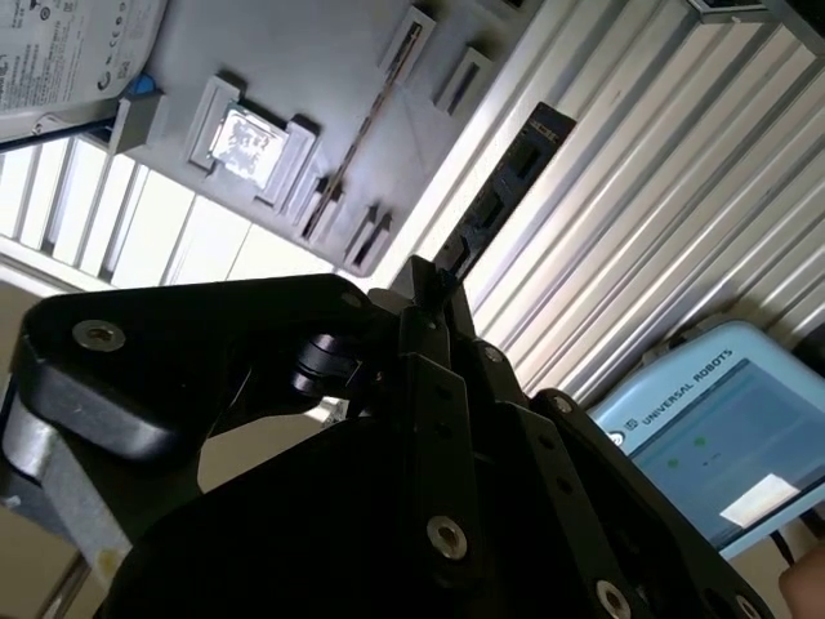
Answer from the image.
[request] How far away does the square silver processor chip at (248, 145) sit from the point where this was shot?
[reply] Looking through the camera, the square silver processor chip at (248, 145) is about 293 mm away.
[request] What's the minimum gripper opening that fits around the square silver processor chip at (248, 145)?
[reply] The span of the square silver processor chip at (248, 145) from edge to edge is 36 mm.
